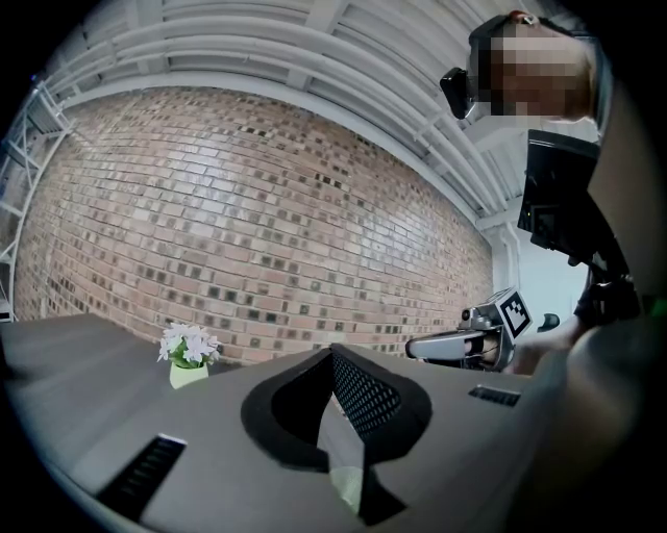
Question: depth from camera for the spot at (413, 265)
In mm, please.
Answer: 1044 mm

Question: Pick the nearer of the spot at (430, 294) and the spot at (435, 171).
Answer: the spot at (430, 294)

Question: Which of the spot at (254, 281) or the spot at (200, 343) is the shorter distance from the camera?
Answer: the spot at (200, 343)

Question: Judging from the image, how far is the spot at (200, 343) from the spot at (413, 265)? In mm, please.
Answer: 1193 mm

